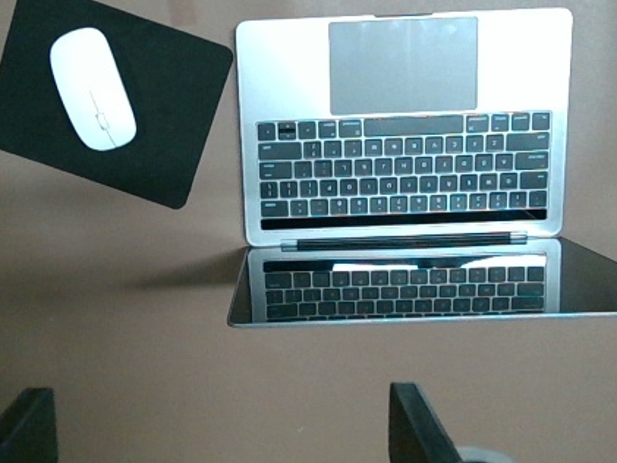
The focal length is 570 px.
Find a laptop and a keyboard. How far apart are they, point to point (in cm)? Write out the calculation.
Laptop: at (405, 136), depth ~ 52.8 cm
Keyboard: at (371, 170), depth ~ 53.4 cm
Offset across the image ~ 4.4 cm
Depth offset = 53.4 - 52.8 = 0.6 cm
Straight-line distance = sqrt(offset across the image**2 + depth offset**2) = sqrt(4.4**2 + 0.6**2) = 4.4 cm
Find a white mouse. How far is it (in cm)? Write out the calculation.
Location: (91, 90)
Opposite edges: (70, 31), (113, 148)
Apparent size = sqrt((113 - 70)**2 + (148 - 31)**2) = 125 px
Physical size ~ 11.2 cm
Depth = focal length * physical size / apparent size = 570 * 11.2 / 125 = 51.1 cm
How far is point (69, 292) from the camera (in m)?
0.571
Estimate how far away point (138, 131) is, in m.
0.540
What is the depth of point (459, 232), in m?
0.544
